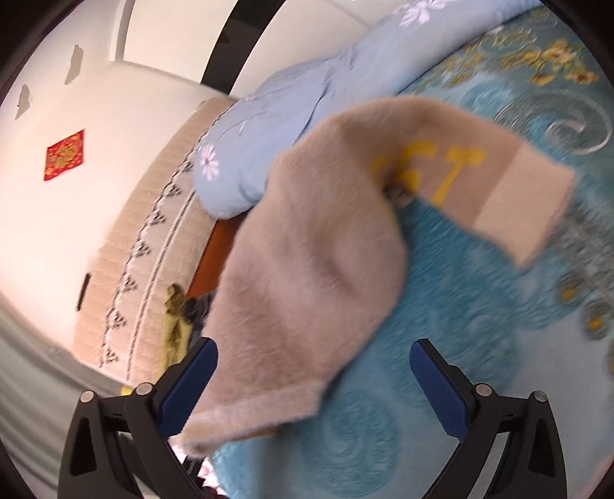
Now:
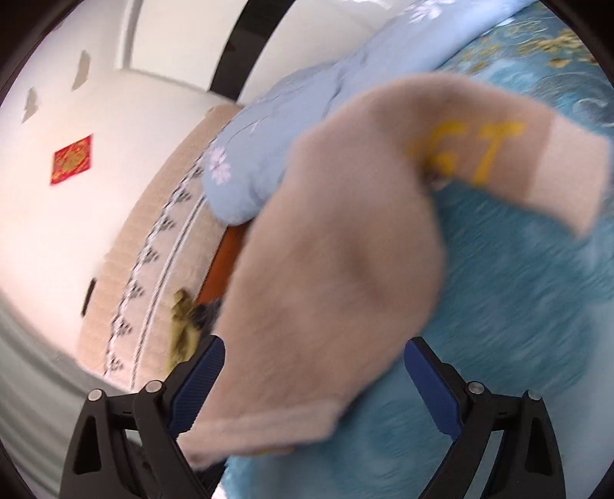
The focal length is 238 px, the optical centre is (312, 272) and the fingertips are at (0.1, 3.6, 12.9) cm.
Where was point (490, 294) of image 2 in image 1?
[432, 309]
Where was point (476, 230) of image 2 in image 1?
[429, 249]
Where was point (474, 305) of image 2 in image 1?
[418, 317]
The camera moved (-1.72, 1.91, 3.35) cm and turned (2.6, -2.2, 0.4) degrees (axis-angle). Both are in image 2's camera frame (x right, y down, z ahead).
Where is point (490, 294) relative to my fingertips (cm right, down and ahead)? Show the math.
Same point in image 1: (432, 309)
Lens distortion: too large to triangulate
Depth by eye ≈ 11.6 cm
Right of the camera ≈ 11.0 cm
Down from the camera ≈ 1.4 cm
Offset = (right, down, depth) - fingertips = (11.0, 1.4, 11.6) - (0.1, 3.6, 12.9) = (10.9, -2.2, -1.3) cm
Would closing now pinch that exact spot? no
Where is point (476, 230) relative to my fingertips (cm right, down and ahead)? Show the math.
Same point in image 1: (429, 249)
Lens distortion: too large to triangulate
Depth by eye ≈ 14.0 cm
Right of the camera ≈ 11.9 cm
Down from the camera ≈ -3.0 cm
Offset = (right, down, depth) - fingertips = (11.9, -3.0, 14.0) - (0.1, 3.6, 12.9) = (11.8, -6.6, 1.1) cm
Would closing now pinch that exact spot? no
